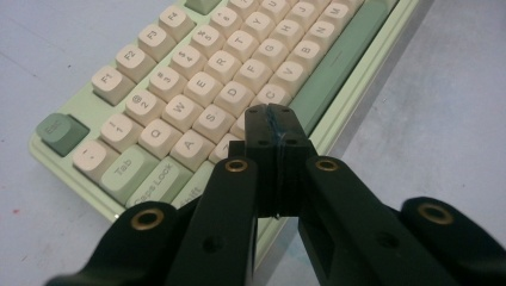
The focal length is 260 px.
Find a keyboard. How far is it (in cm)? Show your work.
Position in the image: (197, 76)
Edge pixels: (35, 156), (407, 19)
Size in the image = sqrt((407 - 35)**2 + (156 - 19)**2) = 396 px
Physical size ~ 23.9 cm
Depth = focal length * physical size / size in the image = 260 * 23.9 / 396 = 15.7 cm
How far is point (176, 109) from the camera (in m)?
0.141
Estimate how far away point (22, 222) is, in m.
0.155
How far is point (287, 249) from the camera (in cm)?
13.5
